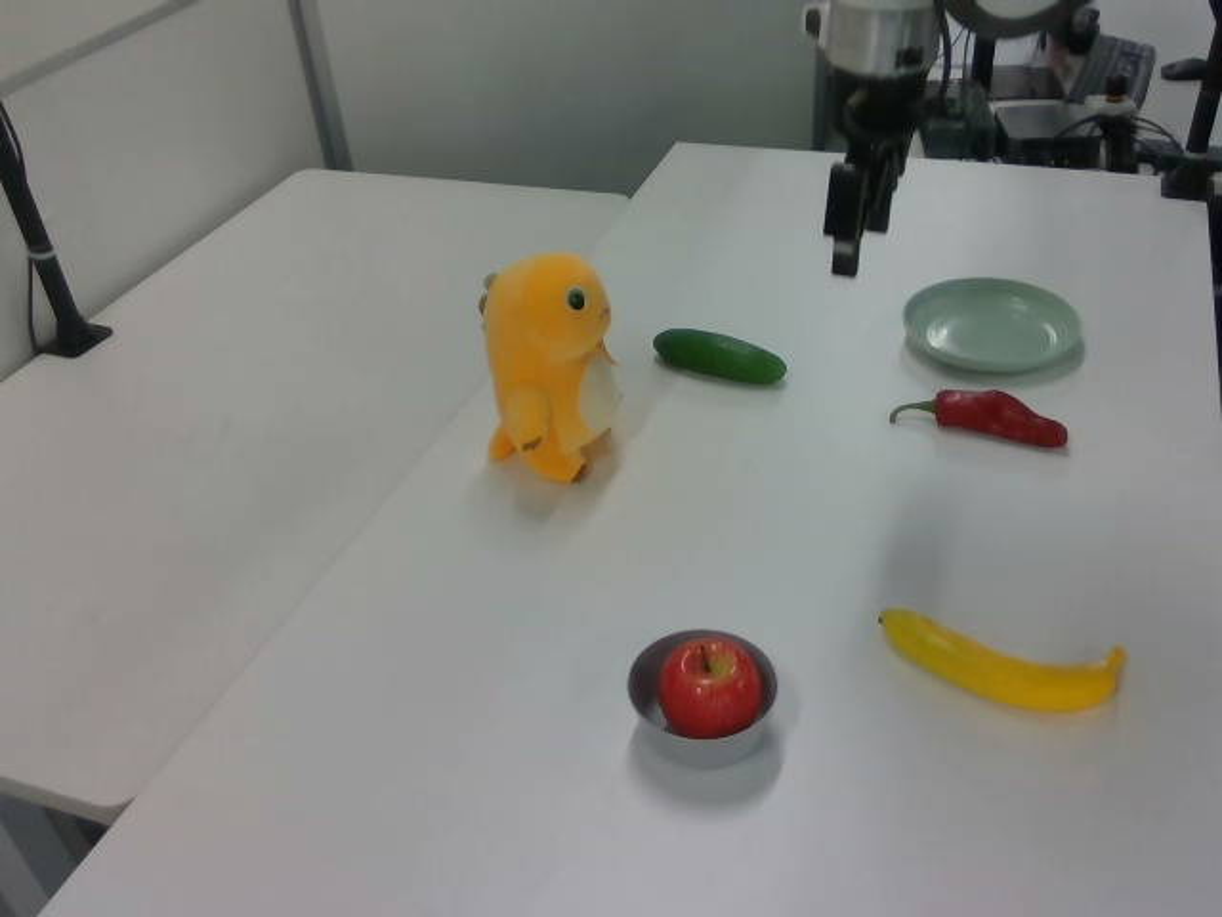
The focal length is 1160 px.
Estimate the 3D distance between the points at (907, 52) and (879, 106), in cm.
4.6
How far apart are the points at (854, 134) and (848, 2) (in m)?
0.103
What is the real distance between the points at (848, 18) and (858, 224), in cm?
16.0
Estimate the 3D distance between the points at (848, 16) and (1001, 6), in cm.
14.7
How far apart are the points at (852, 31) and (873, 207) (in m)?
0.144
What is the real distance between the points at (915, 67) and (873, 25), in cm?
4.9
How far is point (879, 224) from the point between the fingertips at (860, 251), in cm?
4.4
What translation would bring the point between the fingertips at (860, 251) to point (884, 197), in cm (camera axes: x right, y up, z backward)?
2.4, 4.9, -0.8
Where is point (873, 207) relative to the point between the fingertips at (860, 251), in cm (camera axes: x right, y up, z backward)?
-0.4, 2.4, 7.0
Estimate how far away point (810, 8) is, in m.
0.969
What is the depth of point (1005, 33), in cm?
79.6
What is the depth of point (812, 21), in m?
0.968
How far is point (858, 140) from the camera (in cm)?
94.2
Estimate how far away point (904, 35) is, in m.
0.882
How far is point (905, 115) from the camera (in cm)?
92.9
